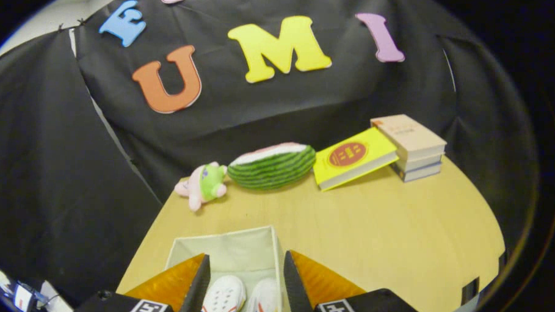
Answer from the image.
Operator: I wonder if the point at (303, 183) is further away from the camera than the open box seen at (229, 247). Answer yes or no.
Robot: yes
Operator: how far away is the point at (214, 208) from the camera in this shot
(in mm) Reply in plain English.
Robot: Close to 613mm.
Operator: depth check: the point at (312, 239) vs the point at (125, 56), which is farther
Reply in plain English.
Robot: The point at (125, 56) is farther.
Operator: Distance from camera to the point at (174, 164) minus distance to the point at (173, 225): what is it in mm? Reply in plain English.
Robot: Approximately 300mm.
